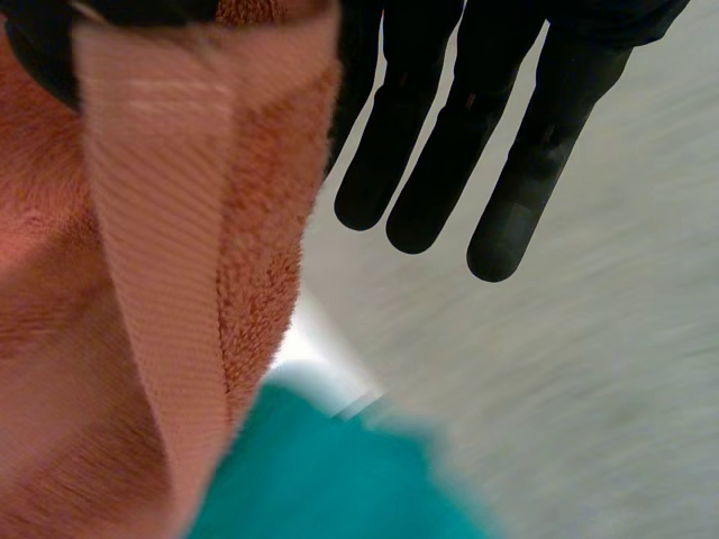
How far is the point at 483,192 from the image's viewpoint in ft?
1.916

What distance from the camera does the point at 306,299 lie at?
0.685 metres
